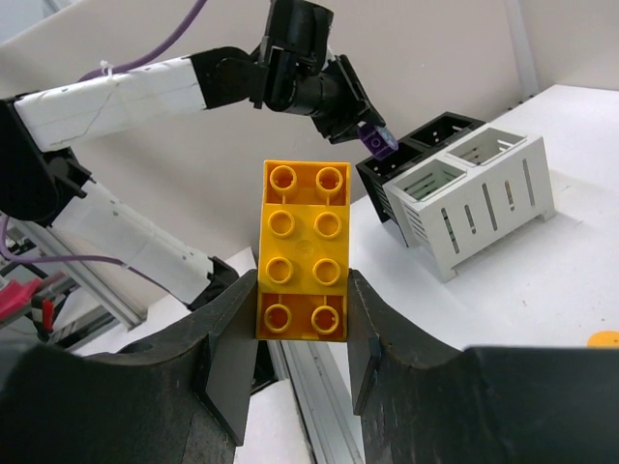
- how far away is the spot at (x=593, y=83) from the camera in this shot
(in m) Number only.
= 0.757
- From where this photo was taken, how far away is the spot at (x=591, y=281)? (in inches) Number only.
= 17.1
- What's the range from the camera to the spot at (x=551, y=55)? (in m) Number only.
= 0.807
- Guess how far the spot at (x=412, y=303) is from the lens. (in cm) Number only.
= 53.1
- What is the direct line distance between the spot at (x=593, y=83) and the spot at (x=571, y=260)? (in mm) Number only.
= 502
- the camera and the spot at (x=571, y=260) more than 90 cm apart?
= No
